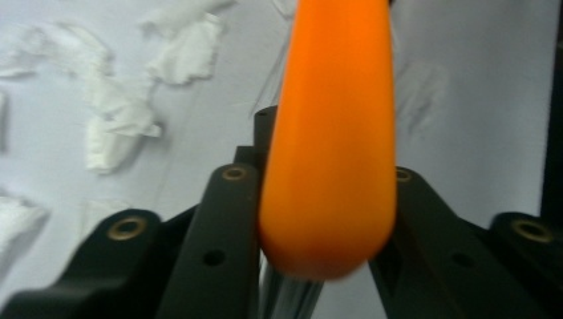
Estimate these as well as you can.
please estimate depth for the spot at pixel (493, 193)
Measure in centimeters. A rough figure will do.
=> 15
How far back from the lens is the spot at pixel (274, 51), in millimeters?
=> 183
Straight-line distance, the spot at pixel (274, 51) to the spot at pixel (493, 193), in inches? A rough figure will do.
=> 6
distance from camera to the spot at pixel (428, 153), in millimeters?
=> 157
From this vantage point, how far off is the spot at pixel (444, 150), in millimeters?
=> 157
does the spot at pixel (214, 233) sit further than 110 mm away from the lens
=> no
